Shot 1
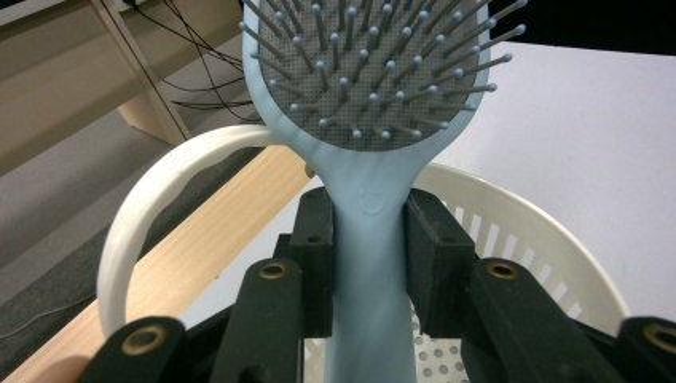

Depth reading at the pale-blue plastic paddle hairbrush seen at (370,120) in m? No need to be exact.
0.09 metres

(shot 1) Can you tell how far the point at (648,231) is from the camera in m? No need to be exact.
0.23 metres

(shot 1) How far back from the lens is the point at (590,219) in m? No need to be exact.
0.24 metres

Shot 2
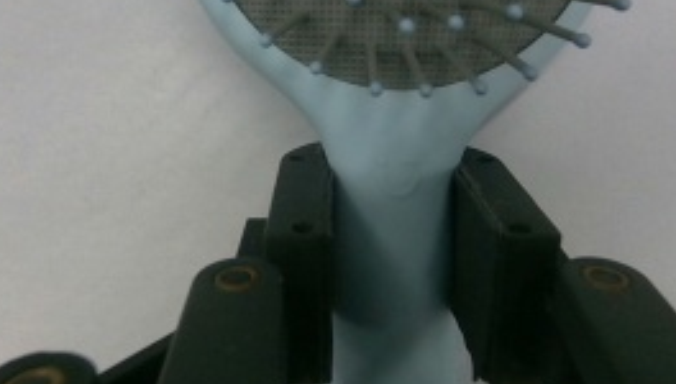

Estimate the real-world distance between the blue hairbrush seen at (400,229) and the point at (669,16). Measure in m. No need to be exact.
0.07 metres

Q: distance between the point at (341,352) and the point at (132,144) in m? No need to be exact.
0.06 metres

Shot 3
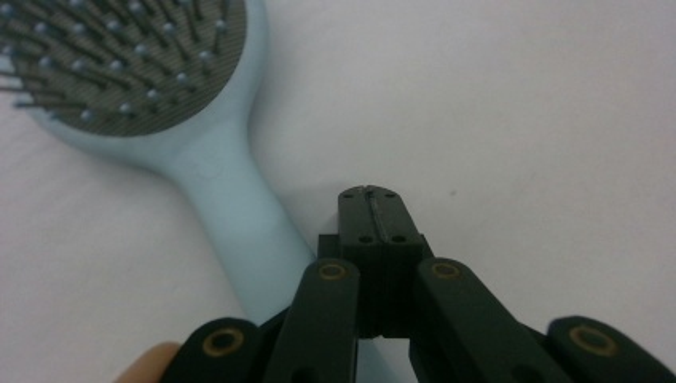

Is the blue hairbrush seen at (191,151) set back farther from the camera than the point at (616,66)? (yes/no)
no

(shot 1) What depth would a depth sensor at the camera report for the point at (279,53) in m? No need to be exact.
0.09 metres

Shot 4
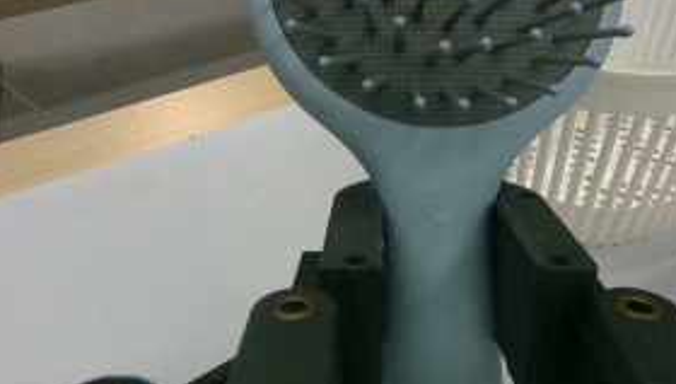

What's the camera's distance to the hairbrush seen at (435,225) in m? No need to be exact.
0.09 metres

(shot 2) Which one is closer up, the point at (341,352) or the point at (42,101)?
the point at (341,352)

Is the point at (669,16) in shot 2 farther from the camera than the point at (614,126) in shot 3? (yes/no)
no

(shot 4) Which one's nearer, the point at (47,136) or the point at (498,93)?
the point at (498,93)

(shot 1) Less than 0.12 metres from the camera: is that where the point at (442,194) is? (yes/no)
no

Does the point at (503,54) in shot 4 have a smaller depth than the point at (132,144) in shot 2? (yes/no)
yes

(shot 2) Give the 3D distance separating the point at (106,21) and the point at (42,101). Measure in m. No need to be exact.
0.02 metres

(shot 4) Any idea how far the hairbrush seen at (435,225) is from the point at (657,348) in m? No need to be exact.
0.04 metres

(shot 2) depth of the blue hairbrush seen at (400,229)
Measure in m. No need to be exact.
0.09 metres

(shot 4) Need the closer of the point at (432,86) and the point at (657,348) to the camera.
the point at (657,348)

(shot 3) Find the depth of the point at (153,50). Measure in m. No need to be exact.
0.08 metres

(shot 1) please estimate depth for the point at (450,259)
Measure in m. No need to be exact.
0.08 metres

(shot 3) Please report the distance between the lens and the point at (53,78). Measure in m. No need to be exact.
0.08 metres

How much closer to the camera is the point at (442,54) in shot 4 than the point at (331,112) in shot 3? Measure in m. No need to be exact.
0.04 metres

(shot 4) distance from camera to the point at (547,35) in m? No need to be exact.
0.08 metres

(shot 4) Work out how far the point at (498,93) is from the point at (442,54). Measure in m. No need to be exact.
0.01 metres

